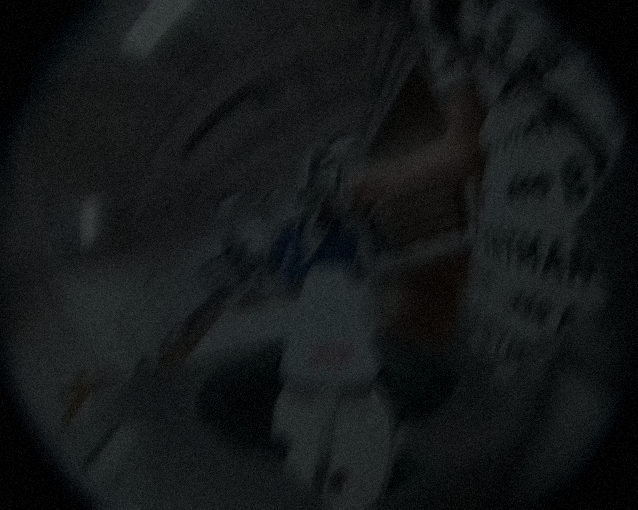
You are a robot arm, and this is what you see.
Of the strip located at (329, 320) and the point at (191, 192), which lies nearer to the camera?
The strip located at (329, 320) sits closer.
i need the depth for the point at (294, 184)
Its depth is about 16.1ft.
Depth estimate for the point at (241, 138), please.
Roughly 6.6ft.
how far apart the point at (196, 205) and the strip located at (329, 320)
It comes to 17.6ft.
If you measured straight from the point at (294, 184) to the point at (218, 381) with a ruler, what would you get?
approx 18.4ft
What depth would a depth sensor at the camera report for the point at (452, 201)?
Close to 4.4ft.
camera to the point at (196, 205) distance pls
11.8ft.
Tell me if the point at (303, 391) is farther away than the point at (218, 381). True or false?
True
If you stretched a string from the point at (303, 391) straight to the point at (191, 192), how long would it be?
Roughly 17.5ft in a straight line.
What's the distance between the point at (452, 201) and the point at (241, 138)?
About 10.8ft.
